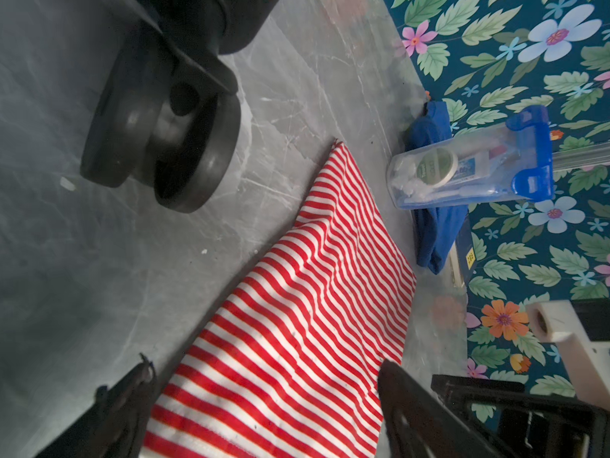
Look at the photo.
Seen through the back of a slide of this image, which side holds the blue cloth at (430, 247), right or left?
Answer:
left
Does moving the blue cloth at (430, 247) to the image centre require increasing its x-coordinate?
Answer:
no
